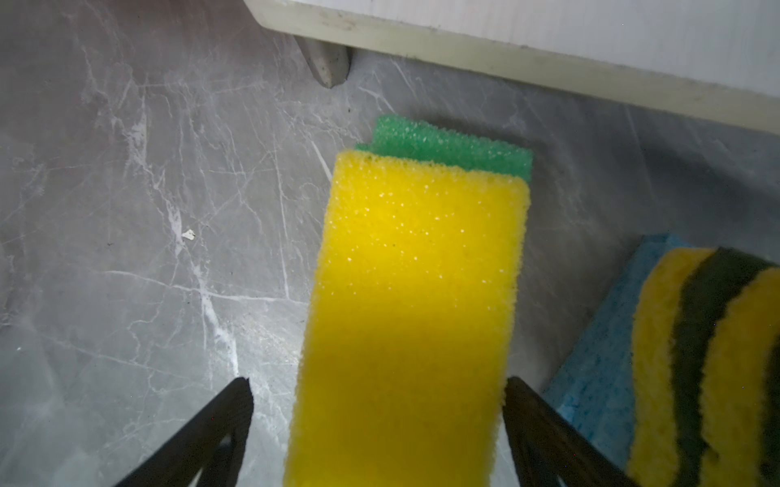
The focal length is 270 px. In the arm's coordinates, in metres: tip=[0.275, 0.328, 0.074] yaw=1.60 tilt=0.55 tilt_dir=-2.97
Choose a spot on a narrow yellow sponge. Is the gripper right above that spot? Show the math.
Narrow yellow sponge: at (399, 391)
Going straight down, the gripper lands at: (377, 392)
Error right in the picture ≈ 0.008 m
Error up in the picture ≈ 0.003 m
Picture right, in the arm's axes = (cos(yaw), sin(yaw)) = (cos(1.60), sin(1.60)) = (-0.029, 1.000)
Picture up, in the arm's axes = (-sin(yaw), cos(yaw)) = (-1.000, -0.029)
Move = error right · picture right + error up · picture up = 0.008 · (-0.029, 1.000) + 0.003 · (-1.000, -0.029) = (-0.003, 0.008) m
Target = tip + move = (0.275, 0.328) + (-0.003, 0.008) = (0.272, 0.336) m
Distance to move = √((-0.003)² + 0.008²) = 0.009 m
Lined up (within 0.02 m)? 0.009 < 0.02, so yes
